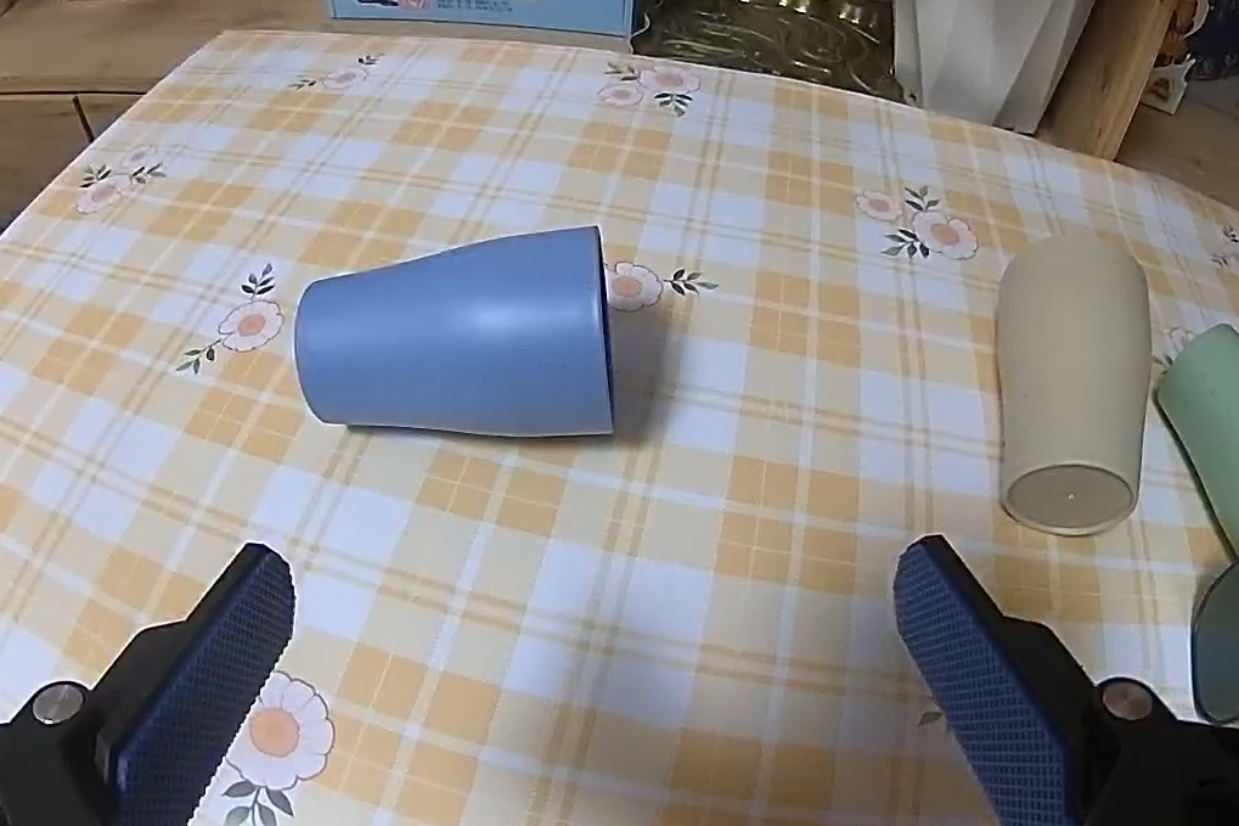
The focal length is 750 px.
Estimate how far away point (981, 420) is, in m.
0.282
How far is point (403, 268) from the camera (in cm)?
24.9
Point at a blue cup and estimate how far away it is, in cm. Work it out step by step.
Location: (462, 330)
Opposite edges: (447, 250), (456, 434)
Span in pixels = sqrt((456 - 447)**2 + (434 - 250)**2) = 184 px
True span ~ 6.2 cm
Depth = focal length * true span / span in pixels = 750 * 6.2 / 184 = 25.3 cm
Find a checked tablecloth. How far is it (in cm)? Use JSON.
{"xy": [595, 739], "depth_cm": 19.9}
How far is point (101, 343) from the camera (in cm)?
29.8
